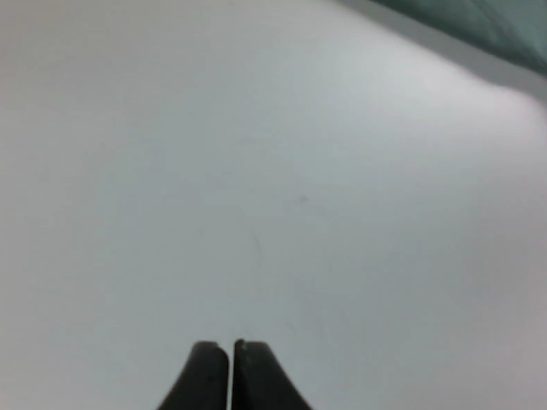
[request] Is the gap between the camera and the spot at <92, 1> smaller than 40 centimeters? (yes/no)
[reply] Yes.
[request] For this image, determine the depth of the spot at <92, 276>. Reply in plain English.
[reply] That's 23.2 centimeters.
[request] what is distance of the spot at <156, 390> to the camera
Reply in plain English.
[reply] Maybe 24.7 centimeters.
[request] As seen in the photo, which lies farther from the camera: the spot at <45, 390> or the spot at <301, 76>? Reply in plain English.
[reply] Farther: the spot at <301, 76>
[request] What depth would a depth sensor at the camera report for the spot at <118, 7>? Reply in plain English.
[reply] Close to 24.1 centimeters.
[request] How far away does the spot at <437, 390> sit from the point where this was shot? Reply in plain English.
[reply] It's roughly 33.0 centimeters from the lens.
